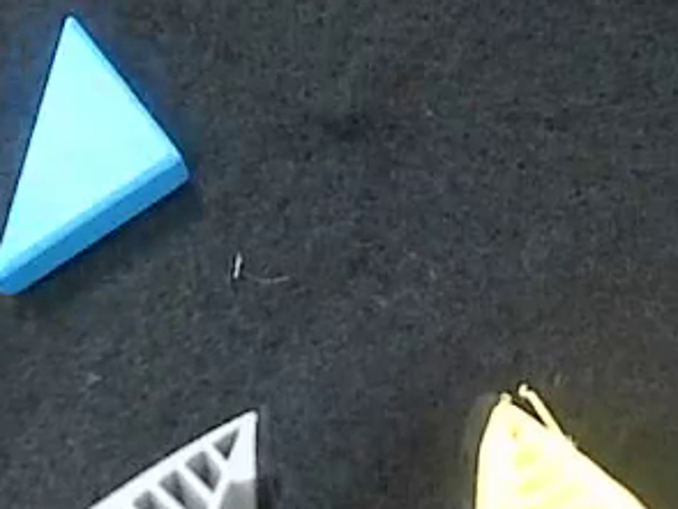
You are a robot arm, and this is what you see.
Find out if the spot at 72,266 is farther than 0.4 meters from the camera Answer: No.
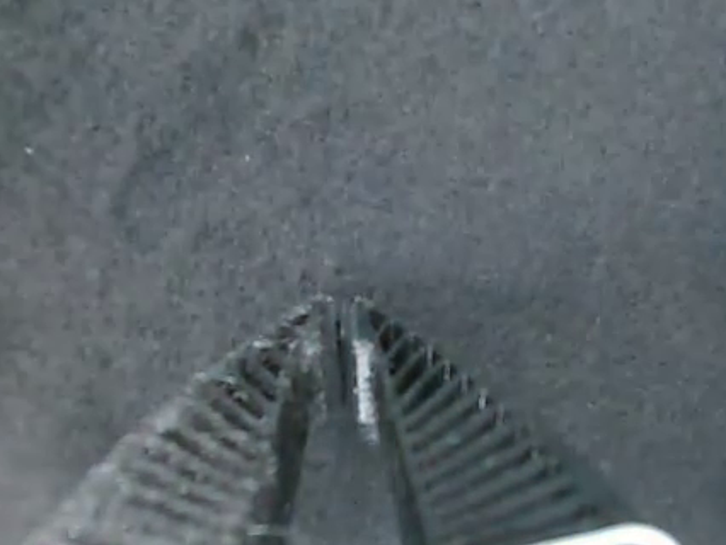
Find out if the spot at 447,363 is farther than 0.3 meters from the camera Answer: No.
